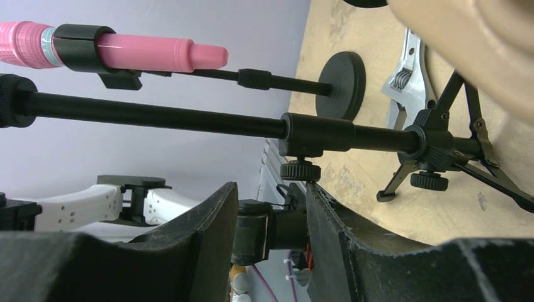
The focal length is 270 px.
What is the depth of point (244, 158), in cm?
70.3
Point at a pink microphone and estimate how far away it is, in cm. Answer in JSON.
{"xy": [132, 53], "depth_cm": 26.1}
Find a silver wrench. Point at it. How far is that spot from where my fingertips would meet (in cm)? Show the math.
Where the fingertips would meet: at (268, 203), depth ≈ 14.8 cm
Silver wrench: at (407, 87), depth ≈ 25.3 cm
Forward = object depth - fingertip depth = 25.3 - 14.8 = 10.5 cm
Right of the fingertips ≈ 12.8 cm
Down from the fingertips ≈ -8.9 cm
Distance = sqrt(forward^2 + right^2 + down^2) = sqrt(10.5^2 + 12.8^2 + (-8.9)^2) = 18.8 cm
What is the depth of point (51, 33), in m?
0.259
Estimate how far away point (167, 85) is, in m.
0.590
